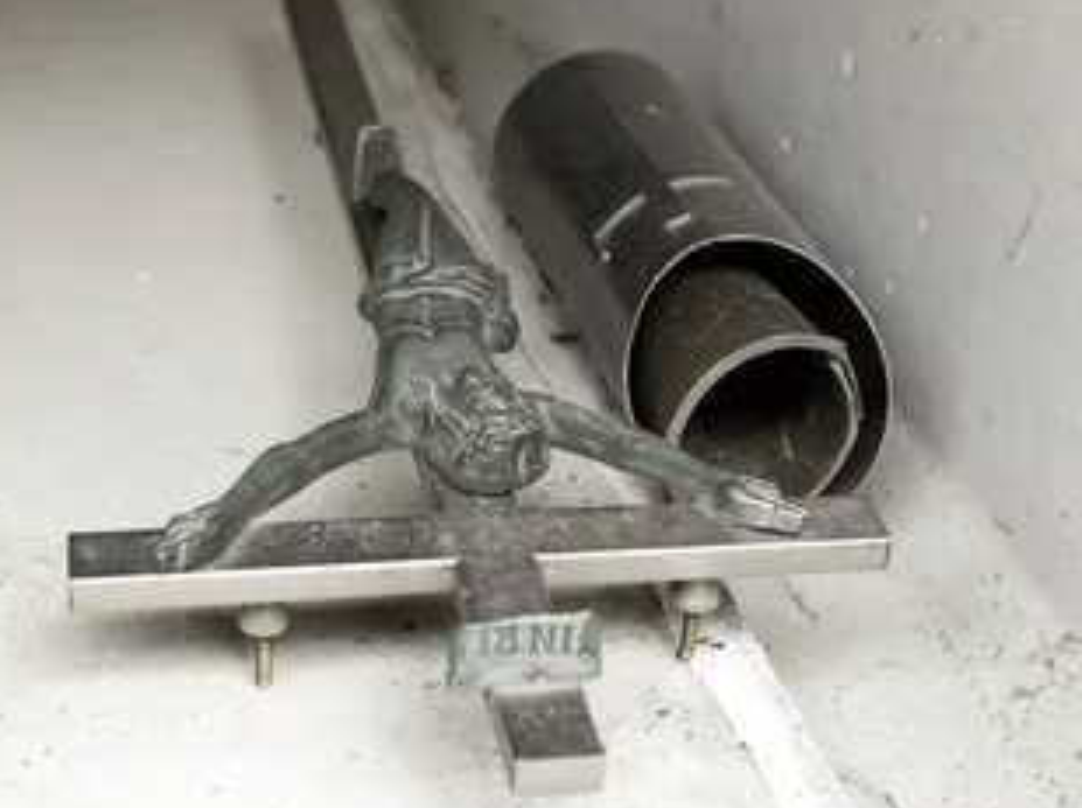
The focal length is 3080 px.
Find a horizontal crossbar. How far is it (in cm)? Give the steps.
Pixel: (449, 540)
Edges: (71, 575), (891, 540)
Apparent size = sqrt((891 - 71)^2 + (575 - 540)^2) = 821 px
Actual size ≈ 19.2 cm
Depth = focal length * actual size / apparent size = 3080 * 19.2 / 821 = 72.0 cm
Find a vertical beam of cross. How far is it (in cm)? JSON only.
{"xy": [495, 571], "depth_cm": 70.9}
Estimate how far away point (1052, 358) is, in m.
0.832
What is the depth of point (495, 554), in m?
0.716
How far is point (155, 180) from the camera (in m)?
0.995
